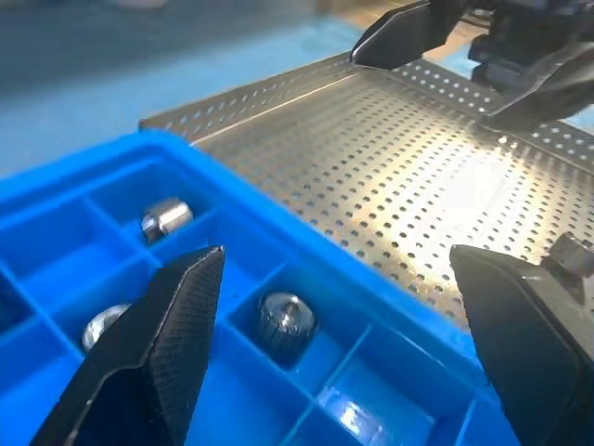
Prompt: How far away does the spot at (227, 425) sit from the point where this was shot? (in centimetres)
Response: Approx. 16.4 cm

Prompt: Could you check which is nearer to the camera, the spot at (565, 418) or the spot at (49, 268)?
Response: The spot at (565, 418)

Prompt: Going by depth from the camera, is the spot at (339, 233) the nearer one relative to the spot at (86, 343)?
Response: No

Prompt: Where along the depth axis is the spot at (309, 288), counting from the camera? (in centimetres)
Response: Approx. 20.5 cm

